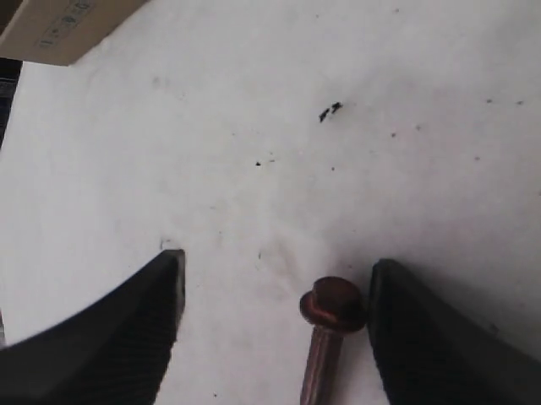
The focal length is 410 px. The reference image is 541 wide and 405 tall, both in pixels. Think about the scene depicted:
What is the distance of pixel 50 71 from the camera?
36.0cm

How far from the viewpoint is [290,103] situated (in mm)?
148

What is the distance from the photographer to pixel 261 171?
0.524 ft

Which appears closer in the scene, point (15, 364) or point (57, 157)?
point (15, 364)

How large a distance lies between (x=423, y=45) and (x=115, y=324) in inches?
3.93

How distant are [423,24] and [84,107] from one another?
0.260m

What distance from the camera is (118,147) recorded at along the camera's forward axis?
0.848 ft

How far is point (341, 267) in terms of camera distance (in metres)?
0.132

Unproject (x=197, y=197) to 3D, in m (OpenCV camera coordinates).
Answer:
(-0.037, 0.006, 0.194)

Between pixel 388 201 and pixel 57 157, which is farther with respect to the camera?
pixel 57 157

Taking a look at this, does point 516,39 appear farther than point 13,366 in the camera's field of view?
Yes

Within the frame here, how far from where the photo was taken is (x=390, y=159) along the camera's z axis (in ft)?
0.388

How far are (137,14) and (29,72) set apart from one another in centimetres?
24.6

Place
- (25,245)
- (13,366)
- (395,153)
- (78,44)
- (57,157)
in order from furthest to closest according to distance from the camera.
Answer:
(25,245), (57,157), (78,44), (395,153), (13,366)

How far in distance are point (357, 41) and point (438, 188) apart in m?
0.051

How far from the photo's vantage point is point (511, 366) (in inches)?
2.84

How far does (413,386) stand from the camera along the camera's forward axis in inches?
2.86

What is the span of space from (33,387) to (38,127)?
38.9cm

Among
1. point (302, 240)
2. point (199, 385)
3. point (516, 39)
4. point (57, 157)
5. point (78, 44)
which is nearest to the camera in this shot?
point (516, 39)

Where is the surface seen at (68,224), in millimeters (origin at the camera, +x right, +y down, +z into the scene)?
(-167, 33, 335)

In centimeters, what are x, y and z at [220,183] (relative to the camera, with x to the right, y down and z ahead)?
(-2.4, 0.0, 18.0)

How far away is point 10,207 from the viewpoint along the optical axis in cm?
49.1

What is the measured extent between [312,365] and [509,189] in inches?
3.08
